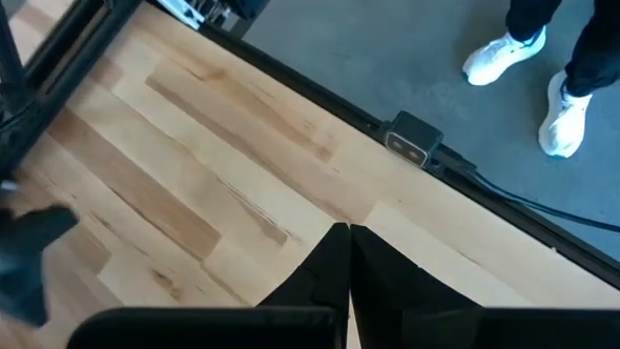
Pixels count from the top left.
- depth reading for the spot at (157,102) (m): 0.447
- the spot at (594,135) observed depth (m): 1.112
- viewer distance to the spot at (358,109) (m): 0.384
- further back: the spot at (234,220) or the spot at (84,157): spot at (84,157)
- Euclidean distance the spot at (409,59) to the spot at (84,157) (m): 1.193
